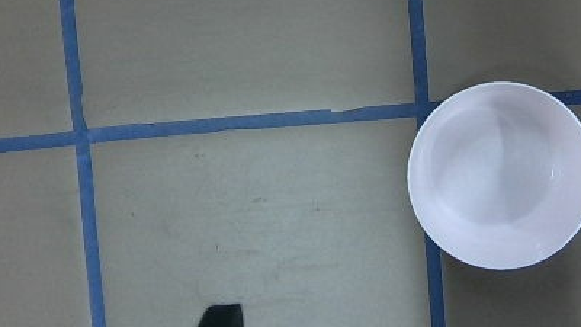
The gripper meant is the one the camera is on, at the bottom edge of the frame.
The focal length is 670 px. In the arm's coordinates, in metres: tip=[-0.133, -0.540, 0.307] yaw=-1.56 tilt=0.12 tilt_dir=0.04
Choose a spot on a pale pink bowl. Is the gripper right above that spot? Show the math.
Pale pink bowl: at (501, 175)
Spot straight below the gripper: (417, 164)
Error right in the image ≈ 0.059 m
Error up in the image ≈ -0.012 m
Image right, in the arm's axes = (cos(yaw), sin(yaw)) = (cos(-1.56), sin(-1.56)) = (0.011, -1.000)
Image up, in the arm's axes = (-sin(yaw), cos(yaw)) = (1.000, 0.011)
Move = error right × image right + error up × image up = 0.059 × (0.011, -1.000) + (-0.012) × (1.000, 0.011) = (-0.011, -0.059) m
New position = tip + move = (-0.133, -0.540) + (-0.011, -0.059) = (-0.144, -0.599) m
Distance to move = √((-0.011)² + (-0.059)²) = 0.060 m
Lined up (within 0.02 m)? 0.060 ≥ 0.02, so no
